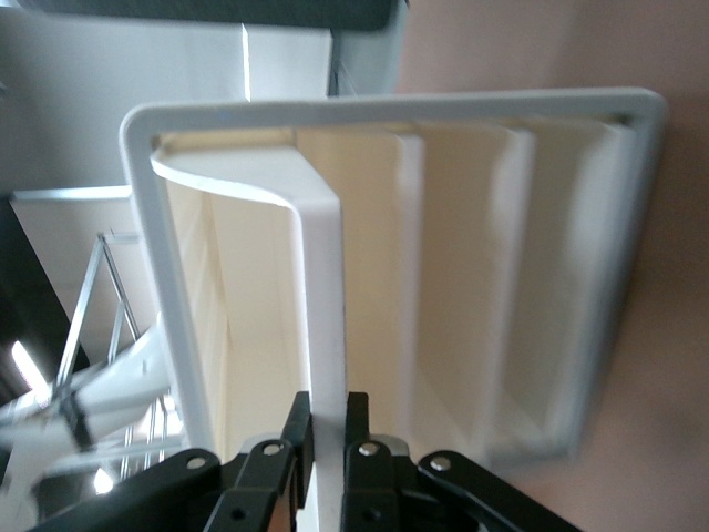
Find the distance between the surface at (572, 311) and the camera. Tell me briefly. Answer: The surface at (572, 311) lies at roughly 31.0 centimeters from the camera.
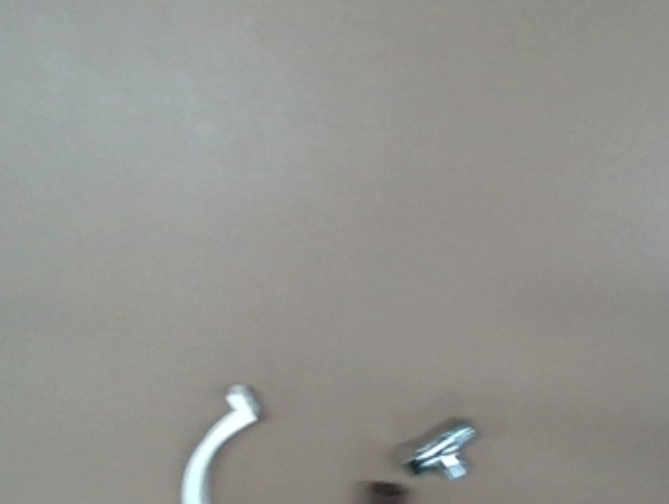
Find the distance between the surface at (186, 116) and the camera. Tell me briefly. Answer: The surface at (186, 116) lies at roughly 59.9 centimeters from the camera.
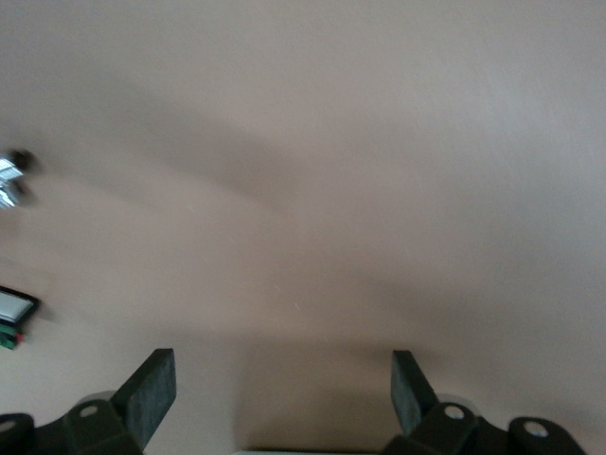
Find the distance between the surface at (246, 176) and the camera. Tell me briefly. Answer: The surface at (246, 176) lies at roughly 28.2 centimeters from the camera.
